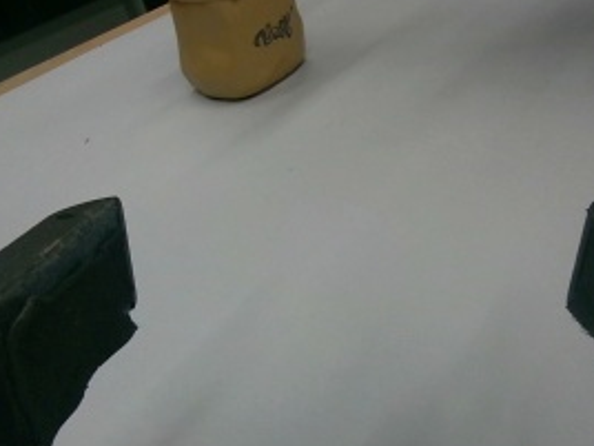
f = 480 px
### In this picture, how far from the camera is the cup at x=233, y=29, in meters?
Approximately 0.283 meters.

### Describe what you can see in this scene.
A mostly empty pale surface fills the view, with a tan container with dark writing on it near the top edge. Dark gripper fingers show at the left and right edges. Beyond the surface's edge at the top left, the background is dark.

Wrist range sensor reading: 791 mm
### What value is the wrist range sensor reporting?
791 mm

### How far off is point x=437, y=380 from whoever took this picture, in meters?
Approximately 0.145 meters.

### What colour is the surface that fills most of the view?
White or light grey

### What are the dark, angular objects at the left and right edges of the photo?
The gripper's fingers

